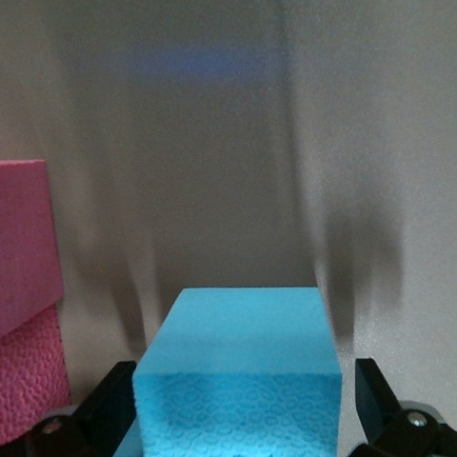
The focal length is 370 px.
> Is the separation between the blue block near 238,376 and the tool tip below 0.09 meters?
Yes
